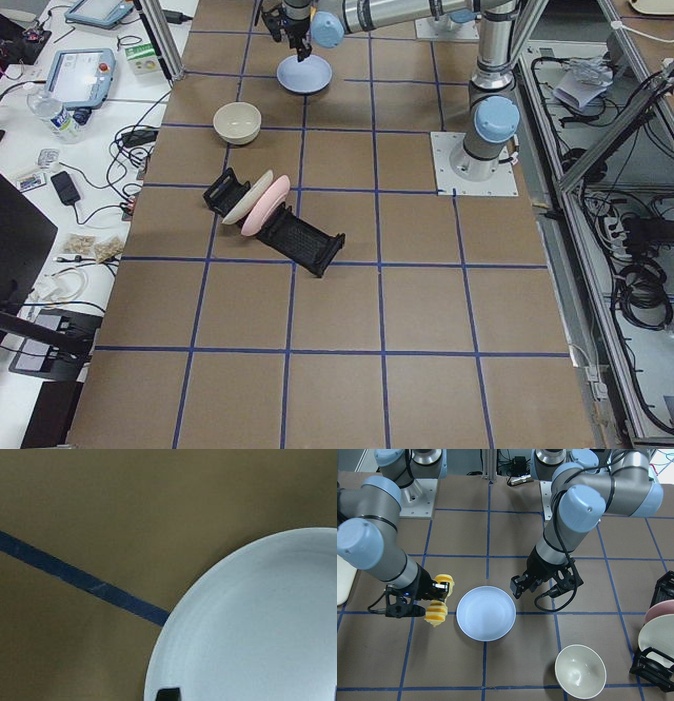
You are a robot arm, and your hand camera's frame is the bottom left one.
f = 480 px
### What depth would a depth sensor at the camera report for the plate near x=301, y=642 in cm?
33.9cm

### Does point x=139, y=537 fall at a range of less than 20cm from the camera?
no

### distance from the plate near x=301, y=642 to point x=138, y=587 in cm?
12.2cm

